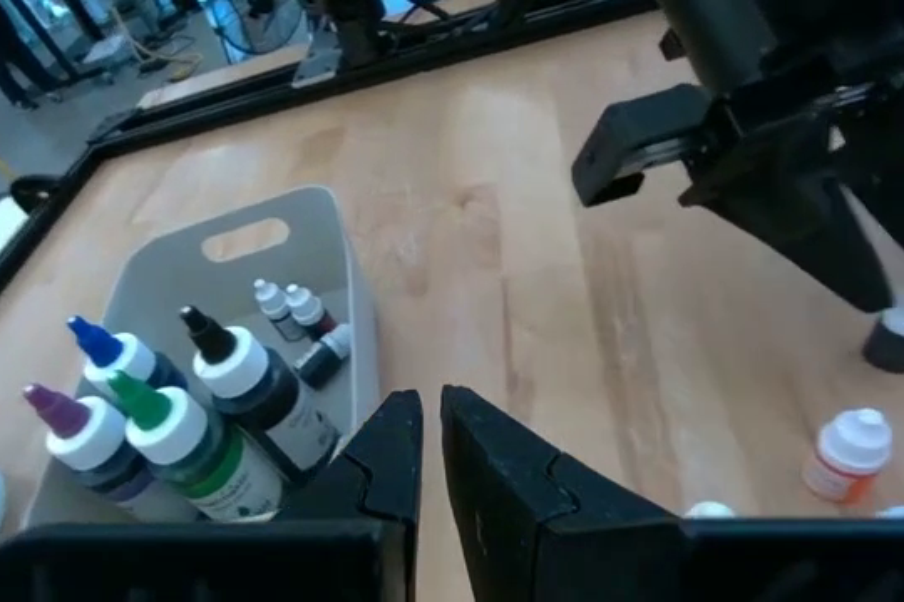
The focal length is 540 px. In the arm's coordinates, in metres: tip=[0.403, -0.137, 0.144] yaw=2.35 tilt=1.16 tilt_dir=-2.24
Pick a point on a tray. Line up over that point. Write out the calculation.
Tray: at (320, 251)
Going straight down, the gripper lands: below the picture
Gap right in the picture: about -0.076 m
Gap up in the picture: about 0.202 m
Picture right, in the arm's axes = (cos(yaw), sin(yaw)) = (cos(2.35), sin(2.35)) = (-0.703, 0.711)
Picture up, in the arm's axes = (-sin(yaw), cos(yaw)) = (-0.711, -0.703)
Move = gap right * picture right + gap up * picture up = -0.076 * (-0.703, 0.711) + 0.202 * (-0.711, -0.703) = (-0.090, -0.196) m
Target = tip + move = (0.403, -0.137) + (-0.090, -0.196) = (0.313, -0.333) m
Length of the move = sqrt((-0.090)^2 + (-0.196)^2) = 0.216 m
Lined up before moving (within 0.02 m)? 0.216 >= 0.02, so no
